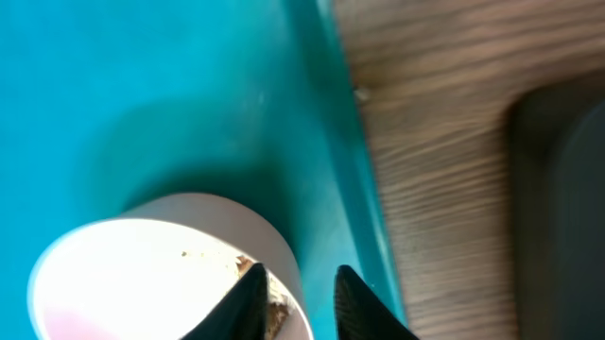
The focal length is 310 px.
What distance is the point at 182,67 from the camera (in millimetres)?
136

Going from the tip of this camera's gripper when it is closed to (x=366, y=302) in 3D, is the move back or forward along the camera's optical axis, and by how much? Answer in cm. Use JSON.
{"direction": "back", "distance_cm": 2.6}

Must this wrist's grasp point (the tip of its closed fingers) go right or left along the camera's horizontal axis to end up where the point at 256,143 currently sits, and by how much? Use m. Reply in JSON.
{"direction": "left", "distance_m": 0.020}

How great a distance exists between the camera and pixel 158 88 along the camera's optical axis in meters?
0.14

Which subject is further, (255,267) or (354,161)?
(354,161)

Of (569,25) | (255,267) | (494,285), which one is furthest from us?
(494,285)

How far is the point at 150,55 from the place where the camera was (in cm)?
13.6

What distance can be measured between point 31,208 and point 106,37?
0.370ft

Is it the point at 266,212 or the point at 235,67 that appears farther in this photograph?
the point at 266,212

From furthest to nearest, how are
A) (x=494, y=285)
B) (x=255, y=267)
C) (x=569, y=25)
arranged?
(x=494, y=285) → (x=569, y=25) → (x=255, y=267)

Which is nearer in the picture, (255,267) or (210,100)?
(255,267)

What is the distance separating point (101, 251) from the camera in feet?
0.43

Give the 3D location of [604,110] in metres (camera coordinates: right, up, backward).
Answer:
(0.120, 0.023, -0.120)

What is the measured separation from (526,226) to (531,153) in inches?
1.53

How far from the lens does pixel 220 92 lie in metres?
0.14

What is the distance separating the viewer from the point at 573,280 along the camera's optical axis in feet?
0.50

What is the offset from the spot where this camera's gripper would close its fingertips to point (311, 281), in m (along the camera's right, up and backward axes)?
(0.007, -0.029, -0.078)

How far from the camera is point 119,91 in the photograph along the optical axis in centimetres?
14.4

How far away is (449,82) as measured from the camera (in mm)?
130

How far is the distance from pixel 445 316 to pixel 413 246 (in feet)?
0.17

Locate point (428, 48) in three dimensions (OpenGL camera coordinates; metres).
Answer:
(0.053, 0.049, -0.126)

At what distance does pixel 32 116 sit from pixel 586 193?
10.50 inches

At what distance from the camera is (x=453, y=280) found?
0.17m

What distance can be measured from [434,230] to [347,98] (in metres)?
0.08

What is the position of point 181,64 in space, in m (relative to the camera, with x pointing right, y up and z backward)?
(-0.053, 0.046, -0.136)

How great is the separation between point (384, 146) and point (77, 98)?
14.9cm

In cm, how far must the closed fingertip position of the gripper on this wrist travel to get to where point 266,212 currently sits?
6.8
